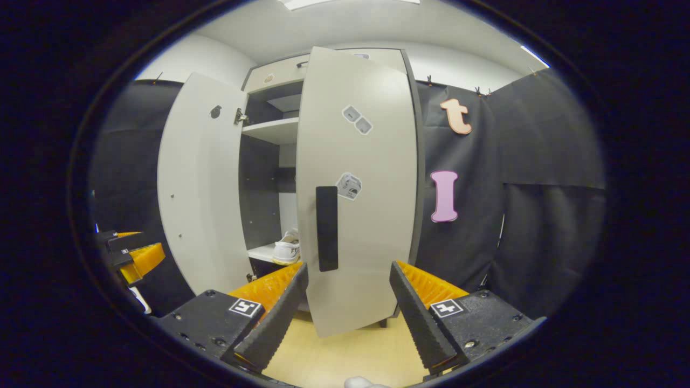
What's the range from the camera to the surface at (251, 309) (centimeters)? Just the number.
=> 6.0
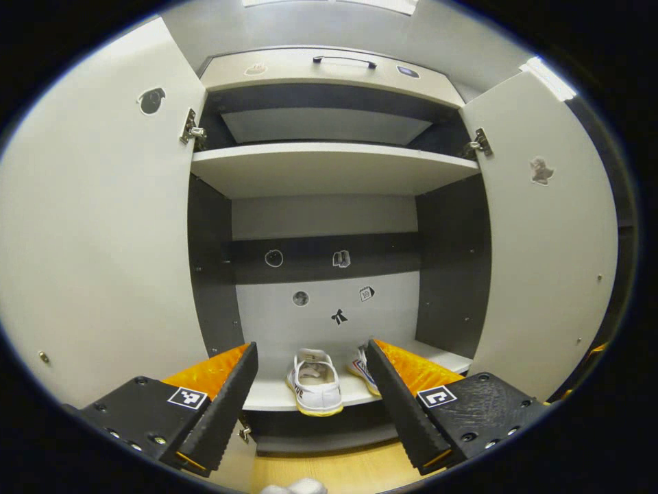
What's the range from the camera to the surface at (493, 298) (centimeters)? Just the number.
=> 28.7
